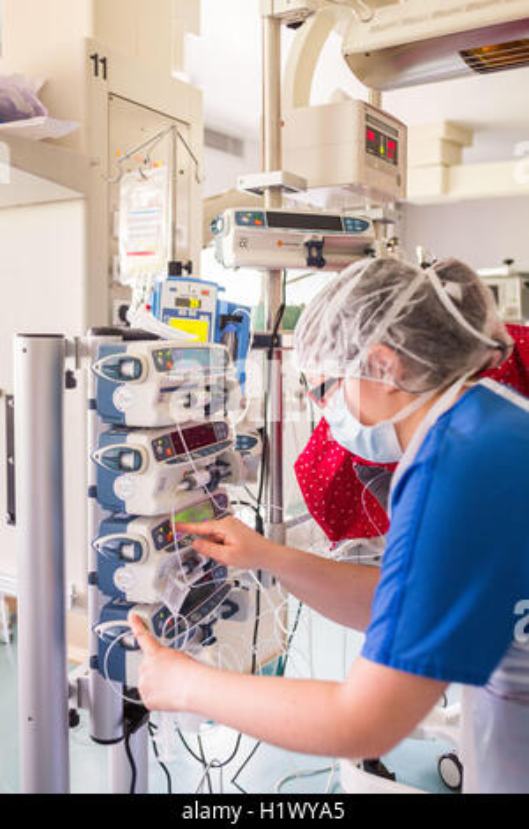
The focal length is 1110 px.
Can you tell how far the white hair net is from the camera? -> 1.42m.
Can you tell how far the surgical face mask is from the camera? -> 1.50m.
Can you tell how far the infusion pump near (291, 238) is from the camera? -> 2.01m.
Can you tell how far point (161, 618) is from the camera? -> 1.56m.
